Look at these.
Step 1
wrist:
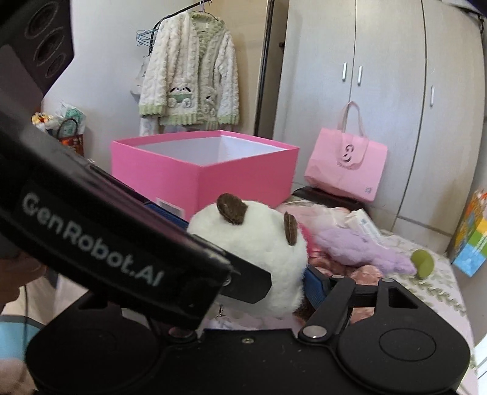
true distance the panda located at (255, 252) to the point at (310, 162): 888 millimeters
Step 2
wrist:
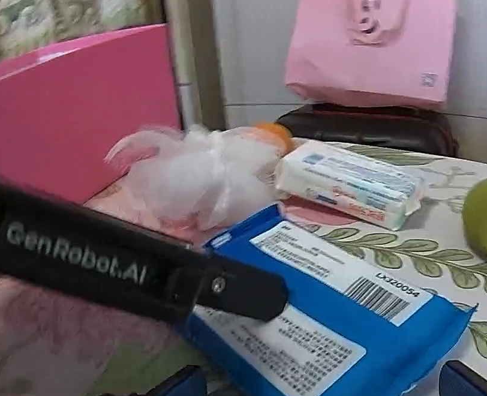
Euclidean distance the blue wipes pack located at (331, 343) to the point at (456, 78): 883 millimeters
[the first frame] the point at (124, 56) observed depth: 1069 millimeters
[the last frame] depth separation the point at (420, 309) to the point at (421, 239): 91 millimeters
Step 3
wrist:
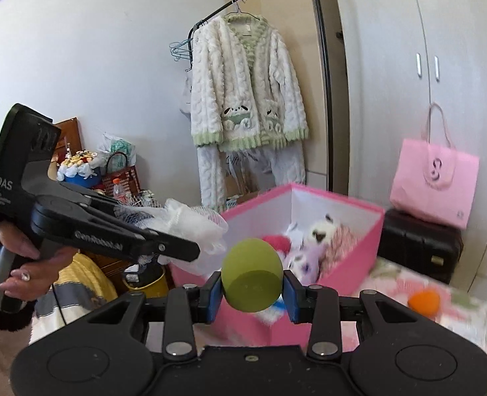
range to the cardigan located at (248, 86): 991 millimeters
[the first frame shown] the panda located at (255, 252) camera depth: 106 millimeters
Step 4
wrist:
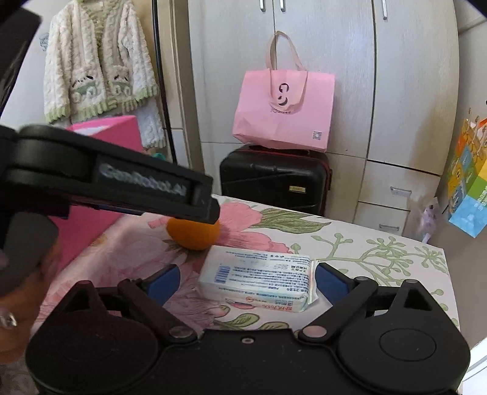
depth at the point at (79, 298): 64 millimeters
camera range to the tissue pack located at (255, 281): 146 millimeters
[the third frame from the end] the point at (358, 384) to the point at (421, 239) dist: 128 millimeters
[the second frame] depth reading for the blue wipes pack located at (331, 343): 130 millimeters
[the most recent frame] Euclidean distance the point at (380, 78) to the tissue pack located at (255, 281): 794 millimeters
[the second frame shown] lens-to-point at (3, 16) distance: 898 millimeters
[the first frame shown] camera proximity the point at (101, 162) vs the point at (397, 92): the point at (397, 92)
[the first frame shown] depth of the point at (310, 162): 918 millimeters
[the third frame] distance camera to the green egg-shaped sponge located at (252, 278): 121 millimeters
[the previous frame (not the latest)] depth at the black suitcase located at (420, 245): 662 millimeters
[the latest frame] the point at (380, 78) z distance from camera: 563 millimeters
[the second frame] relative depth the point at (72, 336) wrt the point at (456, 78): -655 millimeters
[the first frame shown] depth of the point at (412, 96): 687 millimeters
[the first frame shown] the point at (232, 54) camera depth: 1021 millimeters
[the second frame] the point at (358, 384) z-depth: 116 millimeters
